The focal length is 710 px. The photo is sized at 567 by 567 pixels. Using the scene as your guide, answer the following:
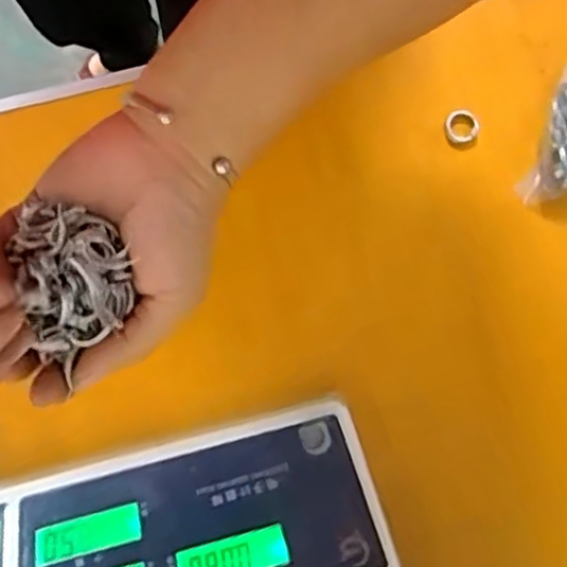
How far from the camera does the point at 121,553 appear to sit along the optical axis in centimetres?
39.3

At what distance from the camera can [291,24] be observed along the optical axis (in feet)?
0.85

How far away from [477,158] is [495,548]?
0.795 ft

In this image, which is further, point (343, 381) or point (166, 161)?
point (343, 381)

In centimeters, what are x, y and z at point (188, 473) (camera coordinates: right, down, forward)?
(-5.4, 10.3, 41.2)

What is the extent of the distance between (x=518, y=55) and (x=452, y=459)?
272 mm

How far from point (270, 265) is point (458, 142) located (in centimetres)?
15.1

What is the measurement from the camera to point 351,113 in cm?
47.0

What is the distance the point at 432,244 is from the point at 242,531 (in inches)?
8.45

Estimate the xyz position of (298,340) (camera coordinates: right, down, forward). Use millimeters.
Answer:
(9, 34, 468)

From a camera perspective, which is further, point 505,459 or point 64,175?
point 505,459

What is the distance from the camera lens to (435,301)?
18.77 inches

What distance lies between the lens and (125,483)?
416mm

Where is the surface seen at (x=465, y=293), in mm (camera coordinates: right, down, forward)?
(118, 4, 477)

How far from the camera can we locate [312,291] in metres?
0.47

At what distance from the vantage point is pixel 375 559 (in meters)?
0.38

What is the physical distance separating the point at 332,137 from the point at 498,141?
11.2 cm

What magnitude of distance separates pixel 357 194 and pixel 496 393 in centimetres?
15.4

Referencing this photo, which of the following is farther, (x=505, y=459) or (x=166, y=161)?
(x=505, y=459)

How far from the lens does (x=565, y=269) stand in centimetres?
47.3

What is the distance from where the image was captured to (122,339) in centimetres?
28.4
